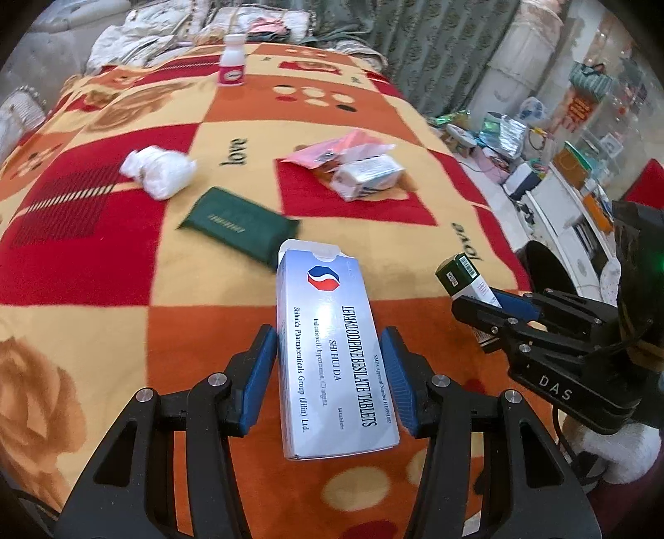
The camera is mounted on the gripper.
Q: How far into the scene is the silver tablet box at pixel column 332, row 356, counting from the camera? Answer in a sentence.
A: The depth is 4.1 inches.
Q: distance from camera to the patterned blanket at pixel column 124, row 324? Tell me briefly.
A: 5.0 inches.
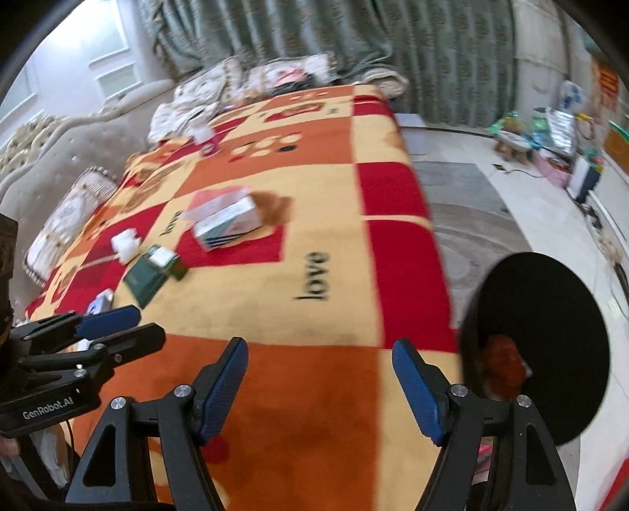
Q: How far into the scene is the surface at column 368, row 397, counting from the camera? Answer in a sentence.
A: The depth is 5.4 inches.
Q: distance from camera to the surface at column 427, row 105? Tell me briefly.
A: 56.5 inches.
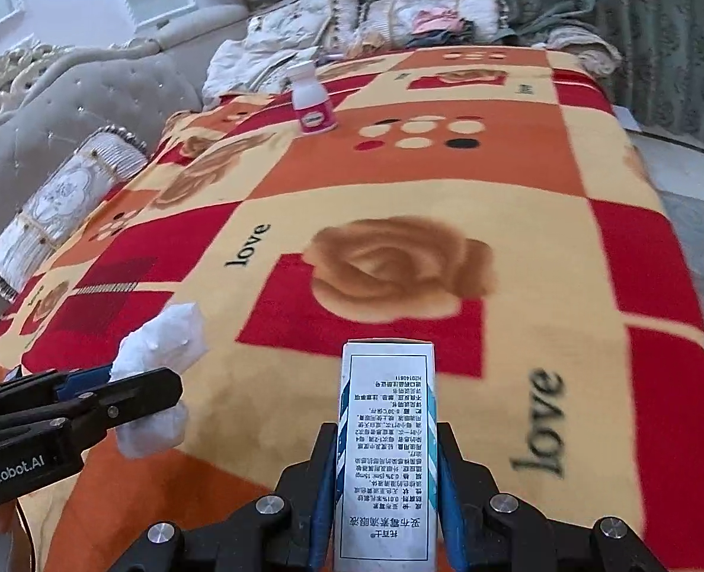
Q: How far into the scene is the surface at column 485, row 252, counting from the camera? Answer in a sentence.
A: The depth is 9.0 inches.
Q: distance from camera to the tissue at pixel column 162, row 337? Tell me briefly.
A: 6.3 inches.
